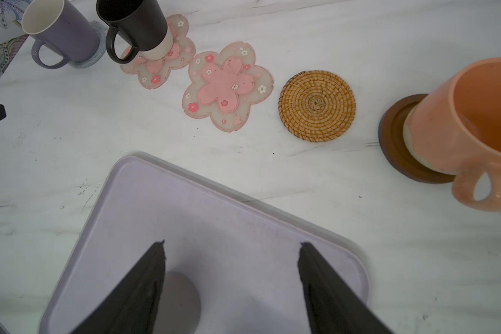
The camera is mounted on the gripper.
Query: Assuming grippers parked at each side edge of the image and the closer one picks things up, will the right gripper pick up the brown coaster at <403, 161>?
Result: Yes.
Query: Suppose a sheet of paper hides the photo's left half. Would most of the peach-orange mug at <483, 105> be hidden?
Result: No.
